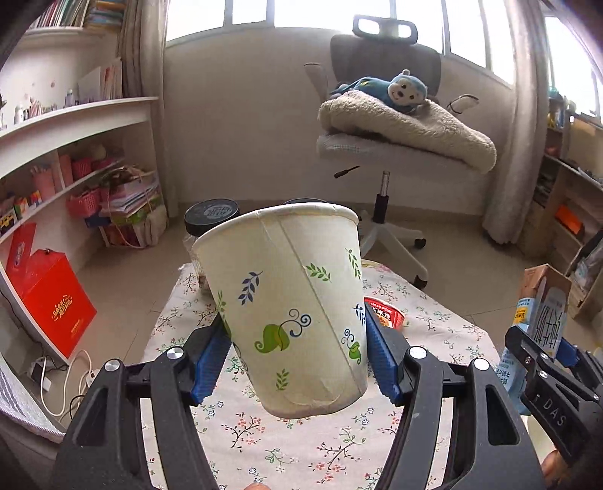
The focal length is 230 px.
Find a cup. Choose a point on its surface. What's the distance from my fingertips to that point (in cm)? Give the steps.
Where the fingertips would meet: pixel (296, 310), depth ≈ 13.1 cm
Cup: pixel (290, 308), depth ≈ 7.7 cm
Forward = object depth - fingertip depth = 7.7 - 13.1 = -5.4 cm
Right of the fingertips ≈ -0.2 cm
Down from the fingertips ≈ -1.5 cm
Straight-line distance = √(forward² + right² + down²) = √((-5.4)² + (-0.2)² + (-1.5)²) = 5.6 cm
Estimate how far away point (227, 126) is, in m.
1.035
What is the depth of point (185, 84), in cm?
87.3
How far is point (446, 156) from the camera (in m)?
0.515
